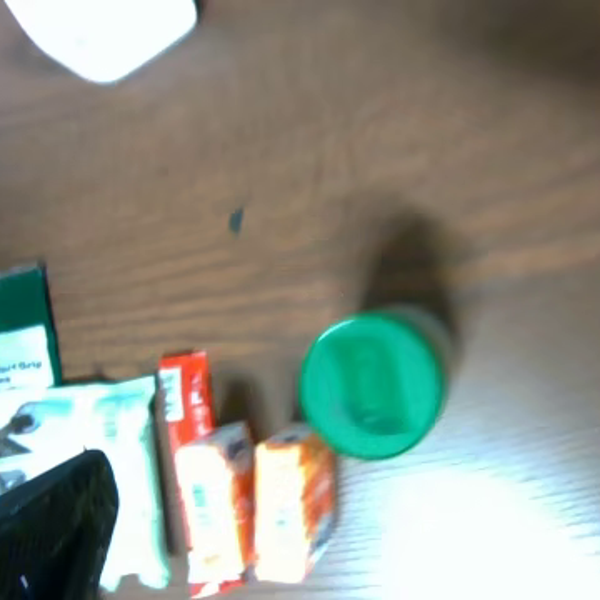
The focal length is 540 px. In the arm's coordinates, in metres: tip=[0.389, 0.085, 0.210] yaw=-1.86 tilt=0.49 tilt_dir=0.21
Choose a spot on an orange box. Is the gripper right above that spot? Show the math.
Orange box: pixel (294, 455)
Going straight down, the gripper lands at: (474, 360)
Error right in the image: about -0.088 m
Error up in the image: about -0.047 m
Image right, in the arm's axes = (cos(yaw), sin(yaw)) = (cos(-1.86), sin(-1.86)) = (-0.285, -0.958)
Image up, in the arm's axes = (-sin(yaw), cos(yaw)) = (0.958, -0.285)
Move = error right * image right + error up * image up = -0.088 * (-0.285, -0.958) + (-0.047) * (0.958, -0.285) = (-0.020, 0.098) m
New position = tip + move = (0.389, 0.085) + (-0.020, 0.098) = (0.369, 0.183) m
Length of the move = sqrt((-0.020)^2 + 0.098^2) = 0.100 m
Lined up (within 0.02 m)? 0.100 >= 0.02, so no
